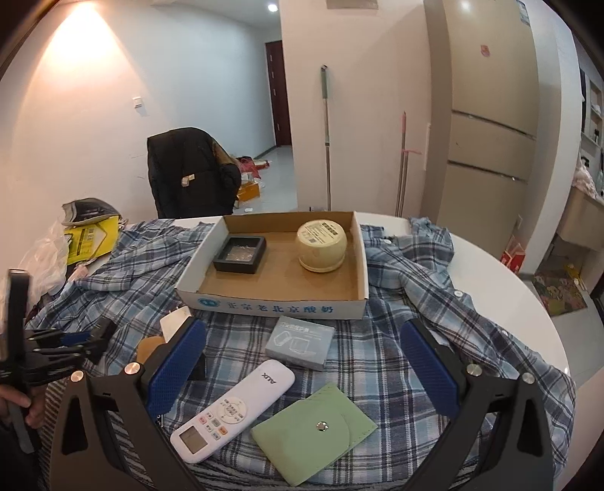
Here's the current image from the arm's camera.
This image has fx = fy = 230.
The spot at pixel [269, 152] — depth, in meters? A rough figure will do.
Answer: 3.99 meters
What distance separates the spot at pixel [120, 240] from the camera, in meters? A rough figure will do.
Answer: 0.43 meters
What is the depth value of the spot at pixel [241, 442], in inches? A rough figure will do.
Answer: 6 inches
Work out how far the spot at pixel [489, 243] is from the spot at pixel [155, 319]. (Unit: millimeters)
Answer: 1516 millimeters
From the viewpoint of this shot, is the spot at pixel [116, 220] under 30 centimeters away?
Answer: no
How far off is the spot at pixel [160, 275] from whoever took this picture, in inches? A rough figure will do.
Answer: 14 inches
